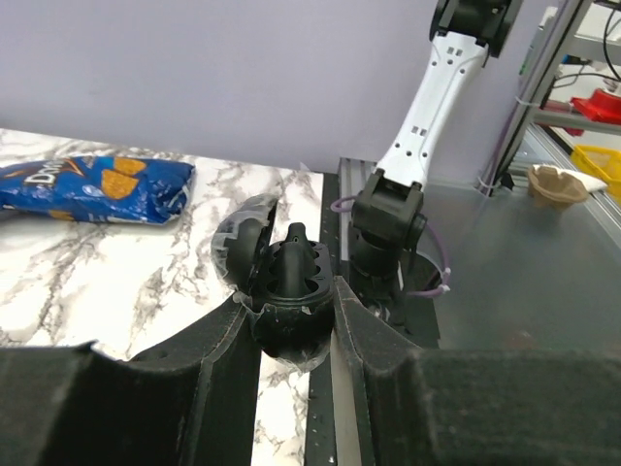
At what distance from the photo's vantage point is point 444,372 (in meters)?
0.033

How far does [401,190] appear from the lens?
44.8 cm

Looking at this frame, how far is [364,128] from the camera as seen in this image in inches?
28.56

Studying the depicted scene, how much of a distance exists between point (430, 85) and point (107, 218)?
465mm

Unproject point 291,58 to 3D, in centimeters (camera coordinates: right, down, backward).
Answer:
(-3.7, -30.7, -64.9)

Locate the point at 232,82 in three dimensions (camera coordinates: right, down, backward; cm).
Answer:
(-14.5, -27.9, -67.9)

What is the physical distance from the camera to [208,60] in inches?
25.89

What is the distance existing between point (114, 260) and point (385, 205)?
36.0 cm

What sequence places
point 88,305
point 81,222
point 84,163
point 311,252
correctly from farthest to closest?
point 84,163 → point 81,222 → point 88,305 → point 311,252

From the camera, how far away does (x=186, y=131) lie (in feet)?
2.447

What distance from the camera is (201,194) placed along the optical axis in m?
0.640

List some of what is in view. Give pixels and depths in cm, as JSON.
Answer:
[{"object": "open charging case", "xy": [291, 312], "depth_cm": 10.9}, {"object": "dark nub", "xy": [295, 235], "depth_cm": 13.7}, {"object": "lid", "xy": [241, 243], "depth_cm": 10.8}]

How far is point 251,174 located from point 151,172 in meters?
0.181

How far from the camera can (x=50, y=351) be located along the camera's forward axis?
0.034m

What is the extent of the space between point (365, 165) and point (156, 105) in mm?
421

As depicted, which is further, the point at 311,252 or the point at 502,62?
the point at 502,62

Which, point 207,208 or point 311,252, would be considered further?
point 207,208

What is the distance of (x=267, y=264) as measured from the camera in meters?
0.123
